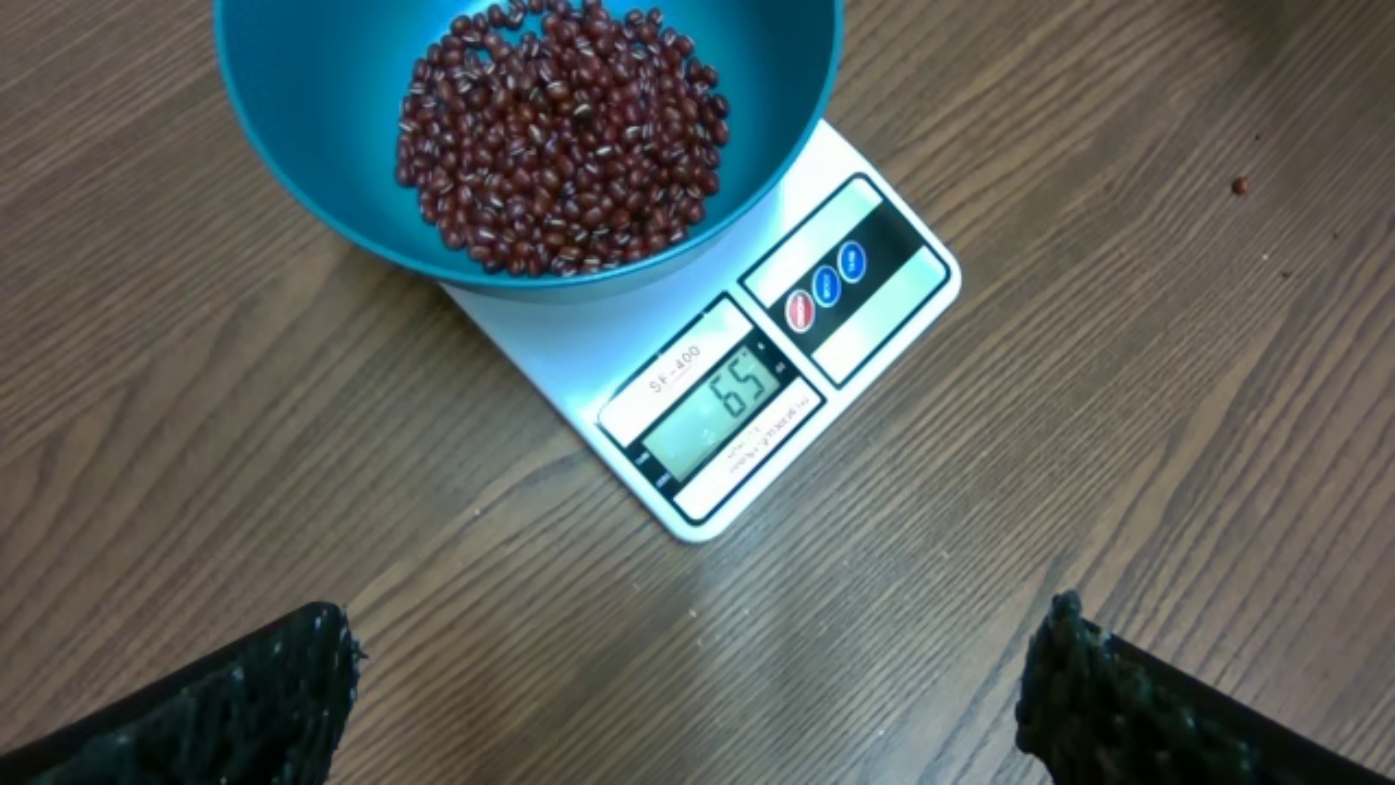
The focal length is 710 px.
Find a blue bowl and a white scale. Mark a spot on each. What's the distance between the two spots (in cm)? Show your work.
Blue bowl: pixel (526, 134), depth ~ 23.9 cm
White scale: pixel (722, 393), depth ~ 25.8 cm
Difference across the image ~ 11.1 cm
Depth difference = 25.8 - 23.9 = 1.9 cm
Distance = sqrt(difference across the image**2 + depth difference**2) = sqrt(11.1**2 + 1.9**2) = 11.3 cm
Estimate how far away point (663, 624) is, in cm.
25.7
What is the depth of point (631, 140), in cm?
24.2
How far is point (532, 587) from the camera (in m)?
0.26
